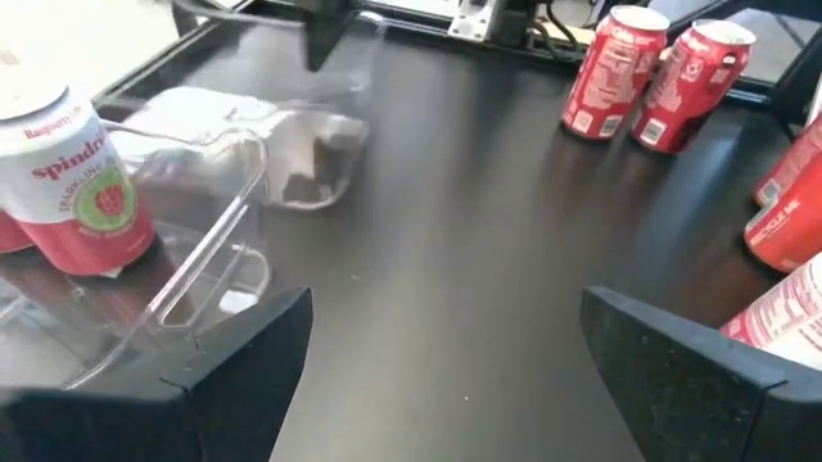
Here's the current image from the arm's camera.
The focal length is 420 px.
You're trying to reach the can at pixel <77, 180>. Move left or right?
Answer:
Left, that's it.
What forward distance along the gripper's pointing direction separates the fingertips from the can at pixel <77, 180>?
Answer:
The can at pixel <77, 180> is 132 mm ahead.
